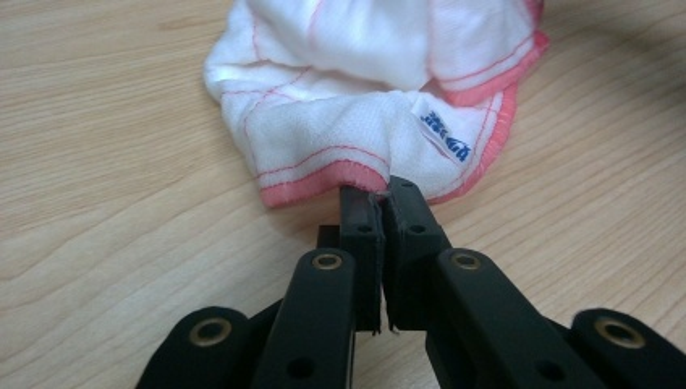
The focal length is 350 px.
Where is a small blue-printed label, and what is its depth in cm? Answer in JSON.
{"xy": [455, 148], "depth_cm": 12.1}
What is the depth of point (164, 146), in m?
0.14
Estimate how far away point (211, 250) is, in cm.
12.1
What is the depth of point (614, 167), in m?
0.15
